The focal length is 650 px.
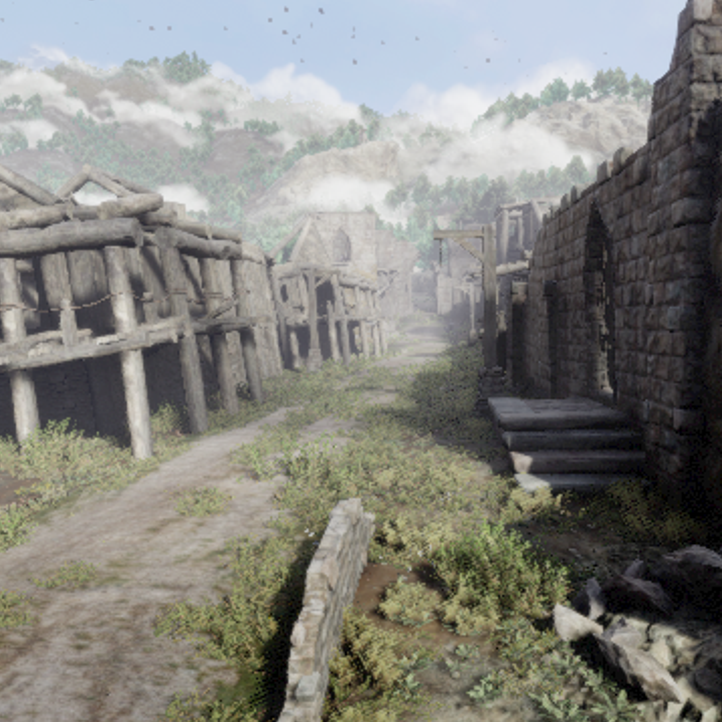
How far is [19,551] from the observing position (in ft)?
27.5

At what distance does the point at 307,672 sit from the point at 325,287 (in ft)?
121

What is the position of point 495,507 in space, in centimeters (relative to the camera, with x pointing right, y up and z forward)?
(200, -218, 938)

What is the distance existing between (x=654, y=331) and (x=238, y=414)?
11409 mm

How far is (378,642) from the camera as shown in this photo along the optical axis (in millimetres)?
5648

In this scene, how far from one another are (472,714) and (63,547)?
578cm

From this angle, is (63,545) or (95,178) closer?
(63,545)

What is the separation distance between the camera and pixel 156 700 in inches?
205

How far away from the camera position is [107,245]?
13535mm

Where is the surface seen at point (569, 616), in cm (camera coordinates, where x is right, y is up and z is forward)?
(199, -242, 593)

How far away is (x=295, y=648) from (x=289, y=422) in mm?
10588

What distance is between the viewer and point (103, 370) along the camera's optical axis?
15.9 meters

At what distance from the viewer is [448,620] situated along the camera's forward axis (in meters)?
6.33

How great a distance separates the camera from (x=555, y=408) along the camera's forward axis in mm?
13370

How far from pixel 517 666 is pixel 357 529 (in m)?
2.43

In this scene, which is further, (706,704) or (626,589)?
(626,589)

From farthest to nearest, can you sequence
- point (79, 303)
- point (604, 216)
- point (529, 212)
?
point (529, 212) → point (79, 303) → point (604, 216)

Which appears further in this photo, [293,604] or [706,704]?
[293,604]

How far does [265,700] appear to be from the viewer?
214 inches

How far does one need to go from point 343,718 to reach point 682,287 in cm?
696

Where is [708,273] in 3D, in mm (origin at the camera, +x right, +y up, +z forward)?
(4712, 1174, 8474)

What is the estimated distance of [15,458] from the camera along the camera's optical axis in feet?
43.1

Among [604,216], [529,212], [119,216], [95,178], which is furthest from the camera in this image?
[529,212]
